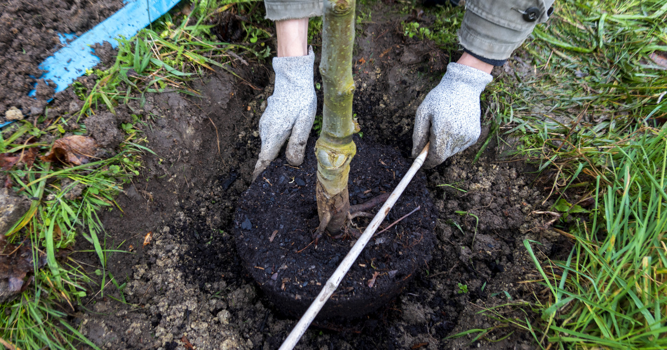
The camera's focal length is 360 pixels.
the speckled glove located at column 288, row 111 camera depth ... 502 mm.
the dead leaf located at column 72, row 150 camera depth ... 428 mm.
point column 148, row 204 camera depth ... 464 mm.
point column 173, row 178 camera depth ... 485 mm.
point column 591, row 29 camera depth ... 574 mm.
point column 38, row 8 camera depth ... 485 mm.
